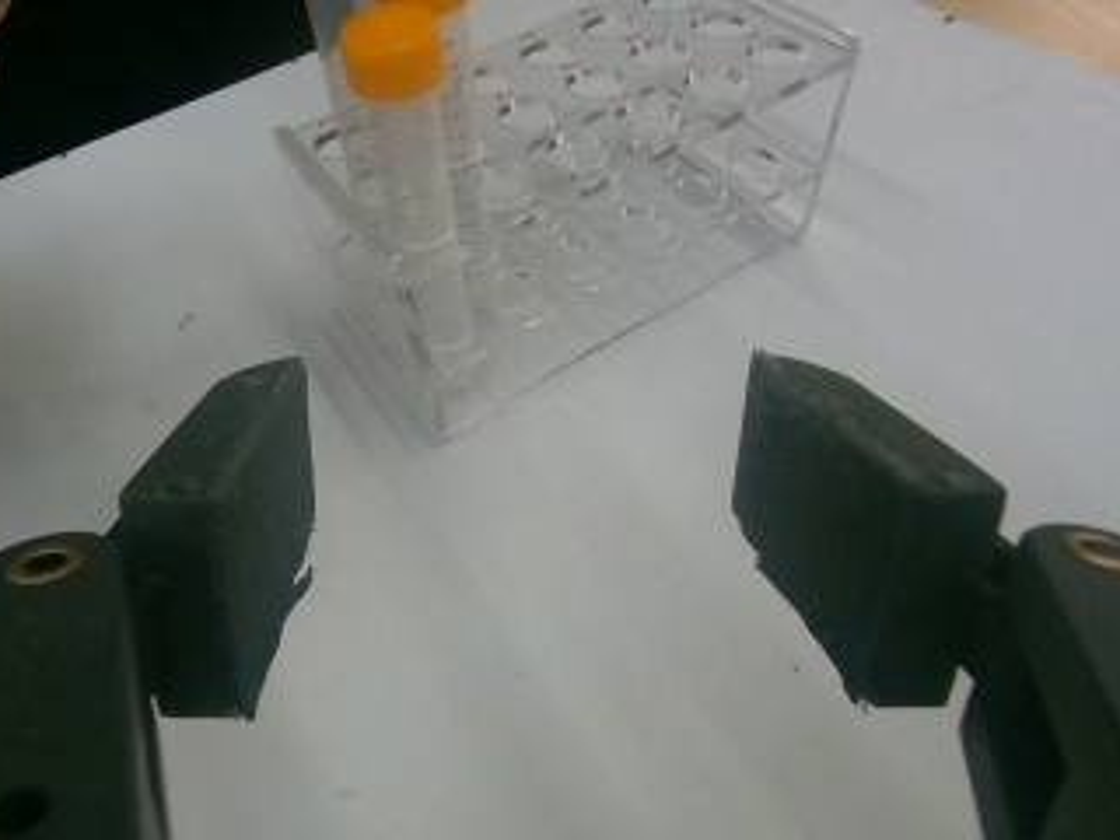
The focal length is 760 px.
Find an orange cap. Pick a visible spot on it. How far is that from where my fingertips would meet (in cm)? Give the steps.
Where the fingertips would meet: at (531, 464), depth ≈ 11.2 cm
Orange cap: at (393, 54), depth ≈ 14.7 cm
Ahead = object depth - fingertip depth = 14.7 - 11.2 = 3.5 cm
Right of the fingertips ≈ -2.4 cm
Down from the fingertips ≈ -7.8 cm
Straight-line distance = √(ahead² + right² + down²) = √(3.5² + (-2.4)² + (-7.8)²) = 8.9 cm
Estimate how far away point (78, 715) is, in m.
0.05
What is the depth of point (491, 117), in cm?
22.1
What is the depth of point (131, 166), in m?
0.35
